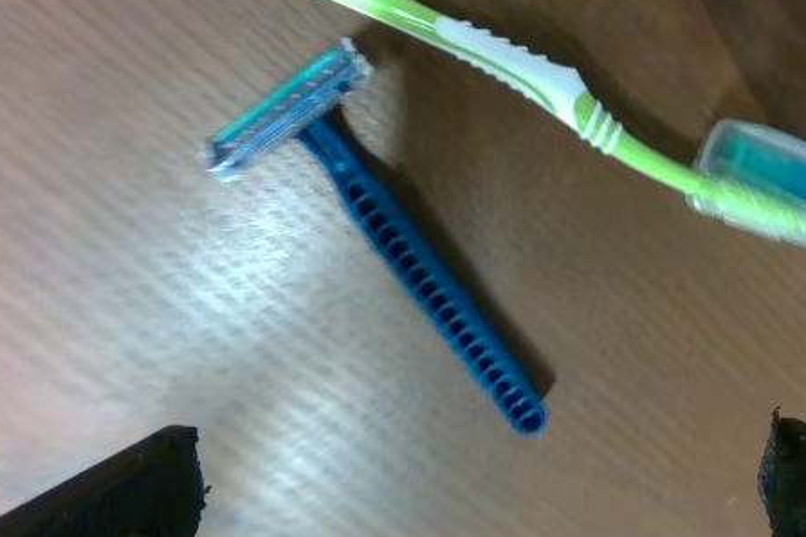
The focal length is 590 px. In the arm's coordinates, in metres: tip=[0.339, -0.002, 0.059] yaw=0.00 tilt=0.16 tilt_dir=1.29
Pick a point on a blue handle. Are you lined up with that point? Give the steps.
Blue handle: at (435, 289)
Where the gripper would land: (455, 300)
Error right in the picture ≈ -0.005 m
Error up in the picture ≈ 0.003 m
Picture right, in the arm's axes = (cos(yaw), sin(yaw)) = (cos(0.00), sin(0.00)) = (1.000, 0.000)
Picture up, in the arm's axes = (-sin(yaw), cos(yaw)) = (0.000, 1.000)
Move = error right * picture right + error up * picture up = -0.005 * (1.000, 0.000) + 0.003 * (0.000, 1.000) = (-0.005, 0.003) m
Target = tip + move = (0.339, -0.002) + (-0.005, 0.003) = (0.334, 0.001) m
Distance to move = sqrt((-0.005)^2 + 0.003^2) = 0.006 m
Lined up (within 0.02 m)? 0.006 < 0.02, so yes
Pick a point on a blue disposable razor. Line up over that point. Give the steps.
Blue disposable razor: at (287, 118)
Where the gripper would land: (455, 300)
Error right in the picture ≈ -0.038 m
Error up in the picture ≈ 0.049 m
Picture right, in the arm's axes = (cos(yaw), sin(yaw)) = (cos(0.00), sin(0.00)) = (1.000, 0.000)
Picture up, in the arm's axes = (-sin(yaw), cos(yaw)) = (0.000, 1.000)
Move = error right * picture right + error up * picture up = -0.038 * (1.000, 0.000) + 0.049 * (0.000, 1.000) = (-0.038, 0.049) m
Target = tip + move = (0.339, -0.002) + (-0.038, 0.049) = (0.301, 0.047) m
Distance to move = sqrt((-0.038)^2 + 0.049^2) = 0.062 m
Lined up already (within 0.02 m)? 0.062 >= 0.02, so no
